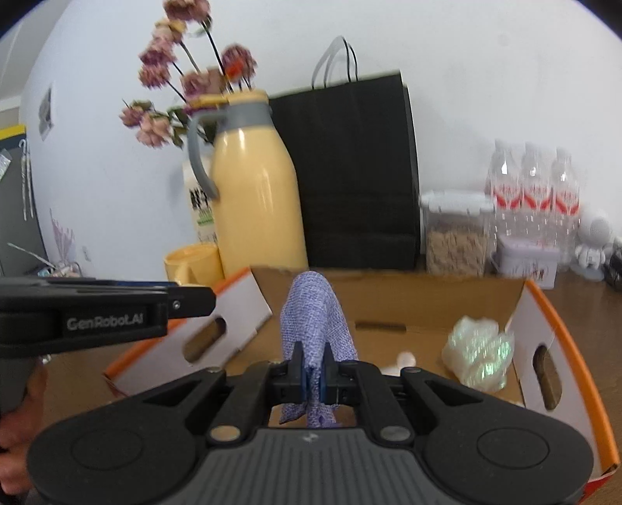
Calculate the distance from the surface at x=361, y=370 to the purple woven cloth near x=313, y=323. The estimated distance from the purple woven cloth near x=313, y=323 to the surface at x=361, y=370 is 4.6 cm.
Camera distance of the shiny crumpled ball near x=480, y=360? Seen from the camera, the shiny crumpled ball near x=480, y=360 lies at a depth of 19.4 cm.
Report the point-to-point distance between the shiny crumpled ball near x=480, y=360 and the surface at x=384, y=42. The 3D distance between the shiny crumpled ball near x=480, y=360 and the surface at x=384, y=42 comes to 55.9 cm.
Please identify which of the purple woven cloth near x=313, y=323 and the surface at x=361, y=370 is nearest the camera. Out of the purple woven cloth near x=313, y=323 and the surface at x=361, y=370, closest to the camera is the surface at x=361, y=370.
Say the depth of the surface at x=406, y=126. The surface at x=406, y=126 has a depth from the camera of 36.4 cm.
Distance of the surface at x=366, y=486 from the lens? The surface at x=366, y=486 has a depth from the camera of 4.0 cm.
Between the surface at x=410, y=58 and the surface at x=406, y=126, what's the distance? The surface at x=406, y=126 lies at a distance from the surface at x=410, y=58 of about 19.9 cm.
